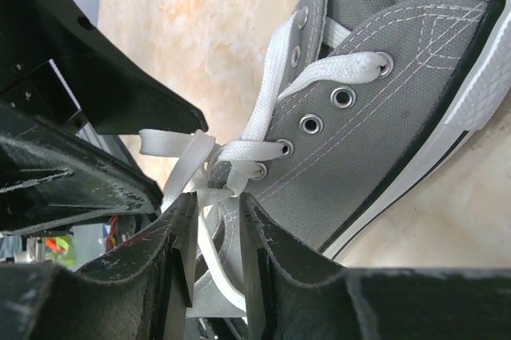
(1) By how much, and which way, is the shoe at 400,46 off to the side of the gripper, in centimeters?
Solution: Approximately 6.2 cm to the right.
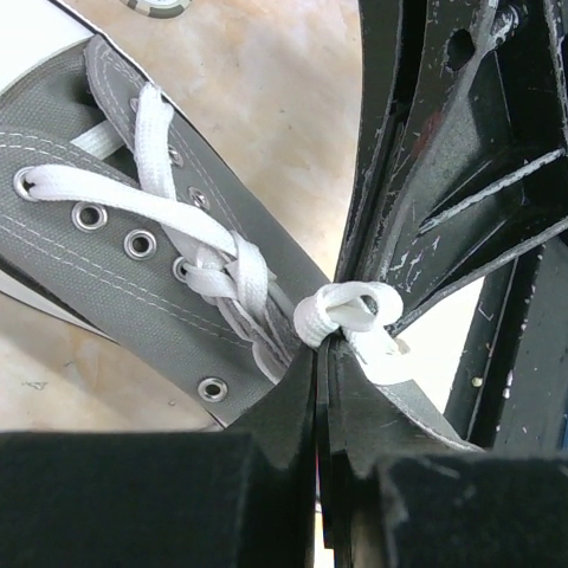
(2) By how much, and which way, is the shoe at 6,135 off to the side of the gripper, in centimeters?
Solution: Approximately 8.4 cm to the left.
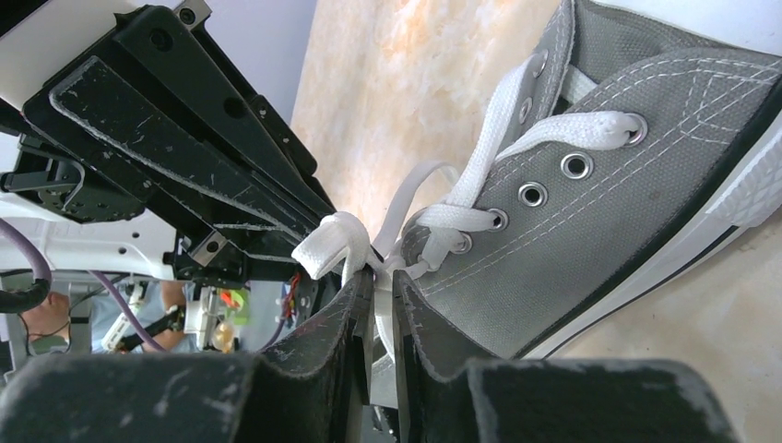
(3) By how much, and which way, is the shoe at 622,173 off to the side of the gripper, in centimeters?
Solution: Approximately 7.0 cm to the right.
